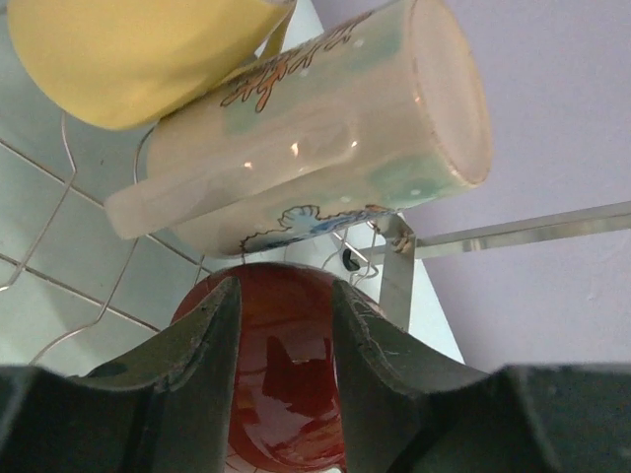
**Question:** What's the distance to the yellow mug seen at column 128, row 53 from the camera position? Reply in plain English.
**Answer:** The yellow mug seen at column 128, row 53 has a depth from the camera of 0.143 metres.

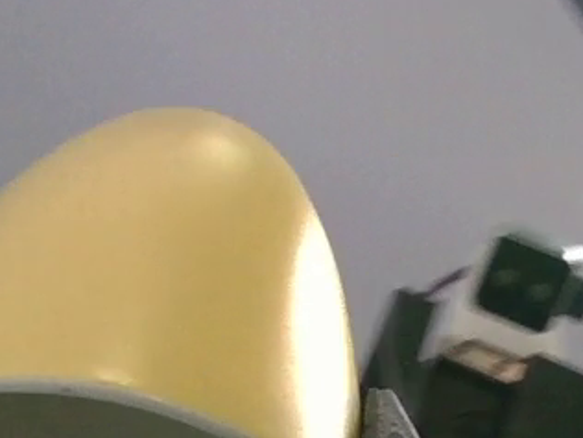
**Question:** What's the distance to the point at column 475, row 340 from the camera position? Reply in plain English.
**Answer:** The point at column 475, row 340 has a depth from the camera of 0.367 metres.

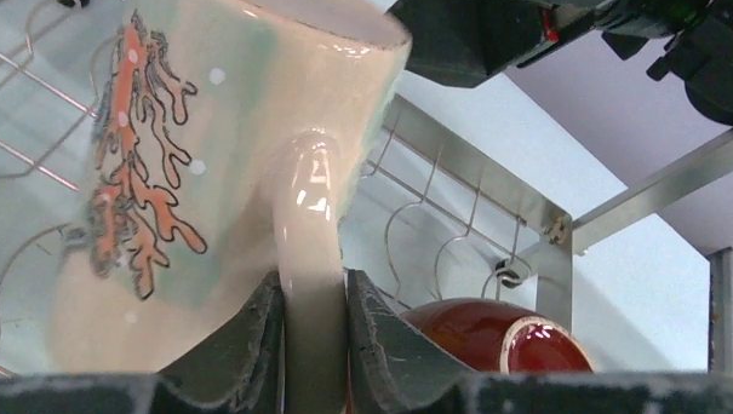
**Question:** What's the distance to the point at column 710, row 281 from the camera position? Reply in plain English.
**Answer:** The point at column 710, row 281 has a depth from the camera of 0.616 metres.

